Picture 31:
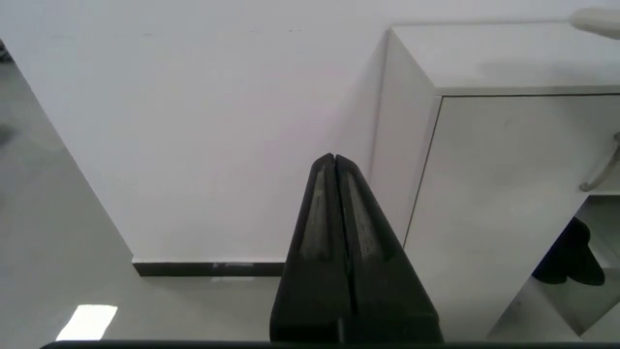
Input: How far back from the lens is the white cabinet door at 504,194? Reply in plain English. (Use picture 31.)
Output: Roughly 34.8 cm.
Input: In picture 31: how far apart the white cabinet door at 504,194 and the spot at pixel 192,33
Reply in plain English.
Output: The distance is about 42.5 cm.
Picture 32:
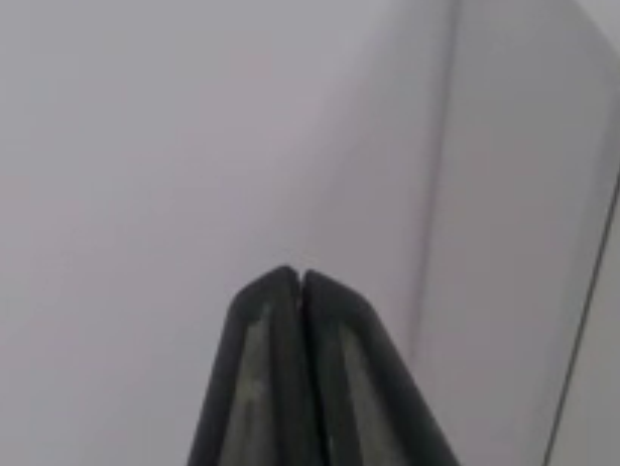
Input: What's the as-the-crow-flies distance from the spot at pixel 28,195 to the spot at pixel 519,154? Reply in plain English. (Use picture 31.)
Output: It's about 121.6 cm.
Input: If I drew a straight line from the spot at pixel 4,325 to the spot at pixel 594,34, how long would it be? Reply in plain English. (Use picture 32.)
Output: 38.8 cm
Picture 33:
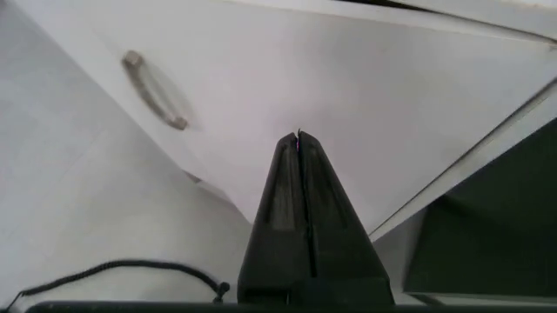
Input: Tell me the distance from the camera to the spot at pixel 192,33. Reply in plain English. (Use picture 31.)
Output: About 40.9 cm from the camera.
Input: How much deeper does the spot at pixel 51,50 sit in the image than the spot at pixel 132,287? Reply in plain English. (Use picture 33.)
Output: Approximately 42.9 cm.
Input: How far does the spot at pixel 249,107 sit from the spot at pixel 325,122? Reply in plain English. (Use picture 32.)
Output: 3.8 cm or so.
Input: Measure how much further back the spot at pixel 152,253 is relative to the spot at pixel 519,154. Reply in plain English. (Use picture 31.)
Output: Close to 44.4 cm.
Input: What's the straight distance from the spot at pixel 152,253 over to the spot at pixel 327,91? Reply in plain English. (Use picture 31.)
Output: It's about 58.5 cm.
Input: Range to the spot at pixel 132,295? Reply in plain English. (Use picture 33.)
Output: It's roughly 80.5 cm from the lens.
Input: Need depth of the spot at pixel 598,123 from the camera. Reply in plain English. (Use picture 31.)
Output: Depth: 29.9 cm.
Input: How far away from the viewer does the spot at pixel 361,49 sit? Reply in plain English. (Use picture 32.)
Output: Roughly 47.6 cm from the viewpoint.
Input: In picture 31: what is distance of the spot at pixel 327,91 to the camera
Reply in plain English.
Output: Looks like 46.9 cm.
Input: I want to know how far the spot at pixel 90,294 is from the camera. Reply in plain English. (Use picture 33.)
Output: It's roughly 80.0 cm from the lens.
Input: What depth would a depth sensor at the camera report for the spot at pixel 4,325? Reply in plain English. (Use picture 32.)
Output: Close to 56.5 cm.
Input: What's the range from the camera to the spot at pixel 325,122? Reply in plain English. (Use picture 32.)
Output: 49.9 cm.
